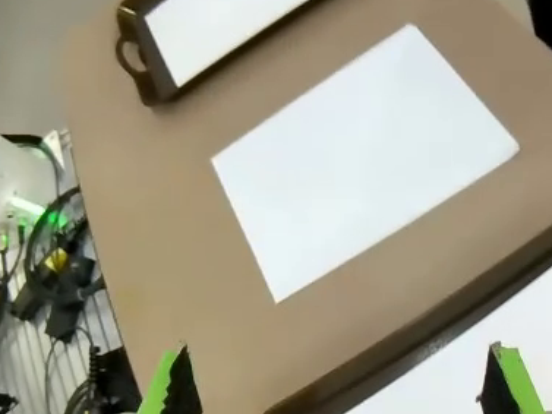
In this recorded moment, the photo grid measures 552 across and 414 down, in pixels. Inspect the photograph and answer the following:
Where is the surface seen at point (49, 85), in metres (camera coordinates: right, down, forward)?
(-1.170, -0.608, 2.476)

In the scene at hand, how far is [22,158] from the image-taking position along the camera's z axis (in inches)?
35.28

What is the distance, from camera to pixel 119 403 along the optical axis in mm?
722

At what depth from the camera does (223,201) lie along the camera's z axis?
0.62 meters

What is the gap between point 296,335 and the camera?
52.0cm

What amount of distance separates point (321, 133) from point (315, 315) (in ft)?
0.68

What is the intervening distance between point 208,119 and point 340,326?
1.078 feet

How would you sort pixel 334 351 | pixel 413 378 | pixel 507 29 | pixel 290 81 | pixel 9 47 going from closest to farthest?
pixel 413 378 < pixel 334 351 < pixel 507 29 < pixel 290 81 < pixel 9 47

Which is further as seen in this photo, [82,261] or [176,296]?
[82,261]

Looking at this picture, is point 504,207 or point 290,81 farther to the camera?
point 290,81

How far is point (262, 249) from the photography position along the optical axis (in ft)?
1.88

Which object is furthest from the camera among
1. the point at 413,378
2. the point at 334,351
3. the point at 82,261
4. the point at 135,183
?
the point at 82,261

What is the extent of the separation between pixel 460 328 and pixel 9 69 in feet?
9.98

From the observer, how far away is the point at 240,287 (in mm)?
569

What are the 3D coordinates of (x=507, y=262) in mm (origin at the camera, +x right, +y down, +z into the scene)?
(212, 52, 452)

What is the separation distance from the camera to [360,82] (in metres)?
0.60

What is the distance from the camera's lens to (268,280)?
1.829 ft

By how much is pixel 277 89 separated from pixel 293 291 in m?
0.26

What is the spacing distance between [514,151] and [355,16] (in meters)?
0.28

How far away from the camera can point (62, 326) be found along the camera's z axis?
82.3cm

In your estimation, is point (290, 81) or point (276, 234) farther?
point (290, 81)

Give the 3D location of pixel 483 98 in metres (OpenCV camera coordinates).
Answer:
(0.221, -0.117, 0.525)

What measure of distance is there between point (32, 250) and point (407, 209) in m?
0.70
